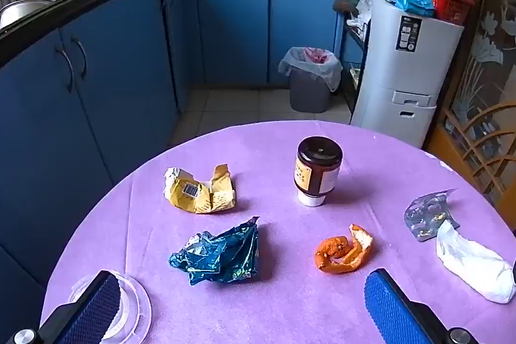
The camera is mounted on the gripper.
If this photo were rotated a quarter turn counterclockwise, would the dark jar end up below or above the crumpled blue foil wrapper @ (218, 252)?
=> Above.
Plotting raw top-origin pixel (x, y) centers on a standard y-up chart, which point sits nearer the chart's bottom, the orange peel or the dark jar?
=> The dark jar.
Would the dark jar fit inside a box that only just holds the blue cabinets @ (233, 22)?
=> Yes.
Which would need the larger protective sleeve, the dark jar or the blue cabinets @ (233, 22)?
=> The blue cabinets.
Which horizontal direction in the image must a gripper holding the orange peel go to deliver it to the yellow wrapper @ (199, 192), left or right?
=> Left.
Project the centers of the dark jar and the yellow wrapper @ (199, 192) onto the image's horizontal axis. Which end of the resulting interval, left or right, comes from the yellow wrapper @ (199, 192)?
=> Left.
